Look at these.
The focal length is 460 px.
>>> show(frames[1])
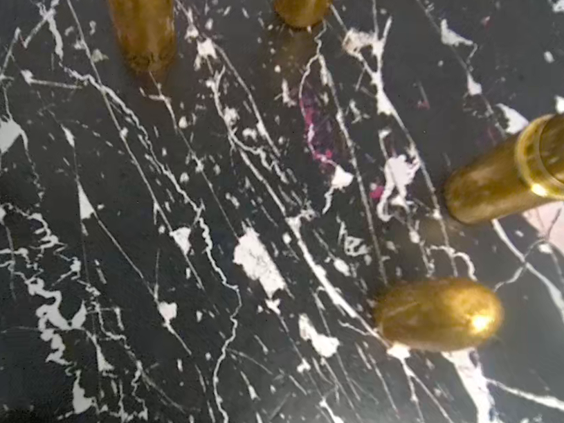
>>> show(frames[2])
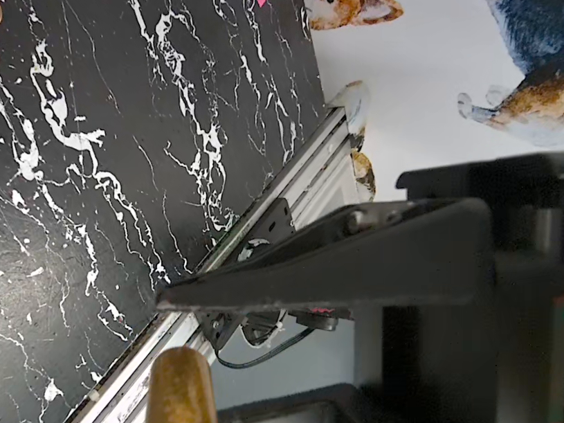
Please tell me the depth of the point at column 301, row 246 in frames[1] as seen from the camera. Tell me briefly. The point at column 301, row 246 in frames[1] sits about 14.7 cm away.
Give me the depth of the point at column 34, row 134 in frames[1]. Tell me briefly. Maybe 13.8 cm.
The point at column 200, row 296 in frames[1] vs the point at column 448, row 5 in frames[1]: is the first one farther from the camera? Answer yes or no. no
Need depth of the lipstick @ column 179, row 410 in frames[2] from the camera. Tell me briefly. Depth: 10.8 cm.
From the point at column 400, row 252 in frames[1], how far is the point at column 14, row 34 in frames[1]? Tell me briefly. I'd say 13.9 cm.
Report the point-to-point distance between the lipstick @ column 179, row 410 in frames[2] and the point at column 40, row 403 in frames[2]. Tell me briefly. Roughly 28.9 cm in a straight line.
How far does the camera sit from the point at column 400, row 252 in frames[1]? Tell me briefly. It's 15.2 cm away.
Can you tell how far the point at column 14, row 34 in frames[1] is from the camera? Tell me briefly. About 14.3 cm.
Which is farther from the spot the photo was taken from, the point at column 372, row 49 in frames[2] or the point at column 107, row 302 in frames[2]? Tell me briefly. The point at column 372, row 49 in frames[2] is further.
